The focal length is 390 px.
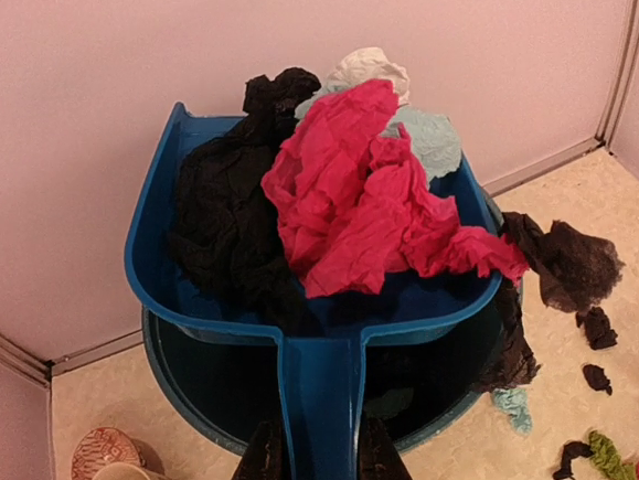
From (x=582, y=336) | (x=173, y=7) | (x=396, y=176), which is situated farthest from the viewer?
(x=582, y=336)

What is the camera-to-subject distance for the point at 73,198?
0.38 meters

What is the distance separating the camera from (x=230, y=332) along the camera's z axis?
9.4 cm

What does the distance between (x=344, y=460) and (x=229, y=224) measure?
8.1cm

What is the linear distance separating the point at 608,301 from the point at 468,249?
50.1cm

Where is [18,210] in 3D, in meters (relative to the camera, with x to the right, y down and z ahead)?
(-0.346, -0.035, 0.354)

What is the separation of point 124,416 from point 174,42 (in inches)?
19.08

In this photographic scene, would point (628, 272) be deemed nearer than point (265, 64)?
No

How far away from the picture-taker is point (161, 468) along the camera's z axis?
416mm

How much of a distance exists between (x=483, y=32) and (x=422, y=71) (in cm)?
10.3

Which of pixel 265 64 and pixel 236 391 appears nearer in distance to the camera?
pixel 236 391

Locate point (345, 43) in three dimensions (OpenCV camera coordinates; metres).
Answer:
(0.028, -0.205, 0.372)

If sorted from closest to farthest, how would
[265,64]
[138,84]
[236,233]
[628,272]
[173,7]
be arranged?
[236,233]
[173,7]
[138,84]
[265,64]
[628,272]

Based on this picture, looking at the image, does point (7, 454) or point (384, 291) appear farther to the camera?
point (7, 454)

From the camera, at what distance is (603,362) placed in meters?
0.39

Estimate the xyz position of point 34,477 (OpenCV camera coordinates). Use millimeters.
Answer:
(-444, 371, 413)

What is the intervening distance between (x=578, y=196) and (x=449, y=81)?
0.33 meters

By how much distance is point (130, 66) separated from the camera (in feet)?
1.02

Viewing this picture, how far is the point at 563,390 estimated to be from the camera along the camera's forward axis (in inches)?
15.32

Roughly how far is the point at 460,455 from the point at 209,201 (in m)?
0.41

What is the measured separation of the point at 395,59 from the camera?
0.41 metres

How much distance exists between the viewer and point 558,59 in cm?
47.7

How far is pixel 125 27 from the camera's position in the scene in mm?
283
